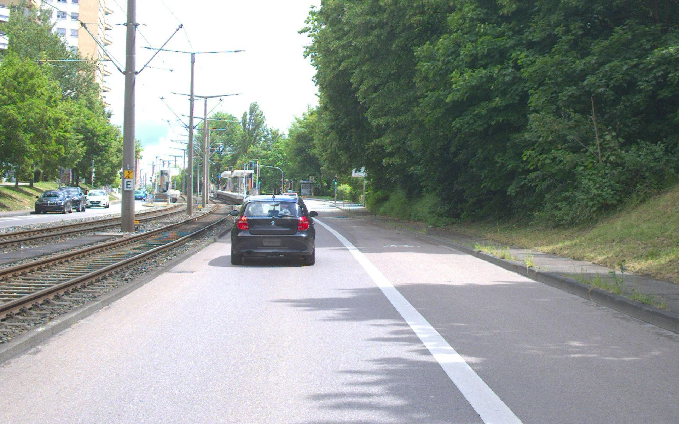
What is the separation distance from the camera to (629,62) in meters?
31.7

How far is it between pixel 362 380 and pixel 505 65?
1099 inches

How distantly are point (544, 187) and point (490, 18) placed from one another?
5.55m

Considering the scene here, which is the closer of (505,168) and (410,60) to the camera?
(505,168)

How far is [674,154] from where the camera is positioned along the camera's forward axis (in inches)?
1252

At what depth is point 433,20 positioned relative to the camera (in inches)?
1578

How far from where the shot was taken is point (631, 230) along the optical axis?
27.3 meters

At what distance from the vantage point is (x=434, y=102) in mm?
38534

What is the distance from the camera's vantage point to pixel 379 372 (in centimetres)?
1032

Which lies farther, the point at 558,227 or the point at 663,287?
the point at 558,227

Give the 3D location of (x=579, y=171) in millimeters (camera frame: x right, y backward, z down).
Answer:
(6488, -32442, -973)

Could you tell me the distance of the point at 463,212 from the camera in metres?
47.5

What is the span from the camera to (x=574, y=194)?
104 feet

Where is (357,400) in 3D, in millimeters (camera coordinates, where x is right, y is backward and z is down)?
(149, -8942, 1416)

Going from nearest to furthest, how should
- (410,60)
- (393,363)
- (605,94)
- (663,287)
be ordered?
(393,363)
(663,287)
(605,94)
(410,60)

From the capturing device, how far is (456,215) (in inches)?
1869

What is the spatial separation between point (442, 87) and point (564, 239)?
1113cm

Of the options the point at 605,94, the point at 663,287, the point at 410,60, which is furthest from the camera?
the point at 410,60

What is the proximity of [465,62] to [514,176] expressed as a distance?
4.81 meters

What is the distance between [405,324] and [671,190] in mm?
18357

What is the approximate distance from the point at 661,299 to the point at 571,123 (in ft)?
58.7

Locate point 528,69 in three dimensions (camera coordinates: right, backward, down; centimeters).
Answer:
(586, -3723, -423)

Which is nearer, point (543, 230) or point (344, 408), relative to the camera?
point (344, 408)
